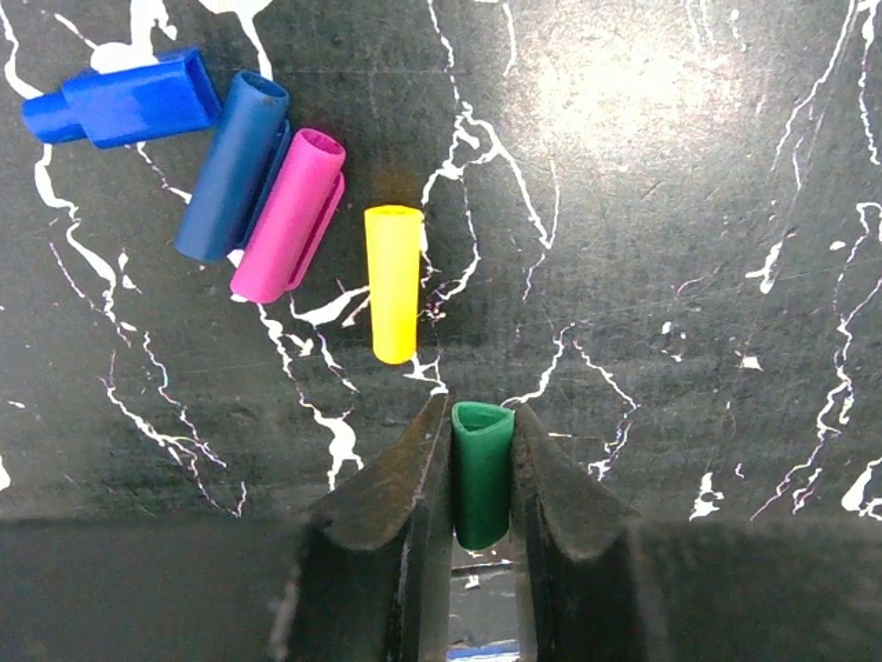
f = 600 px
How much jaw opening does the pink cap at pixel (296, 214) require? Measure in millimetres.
14 millimetres
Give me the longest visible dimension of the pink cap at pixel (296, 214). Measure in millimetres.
42 millimetres
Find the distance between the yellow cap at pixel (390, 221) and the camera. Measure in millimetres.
130 millimetres
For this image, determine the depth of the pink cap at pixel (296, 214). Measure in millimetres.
129 millimetres
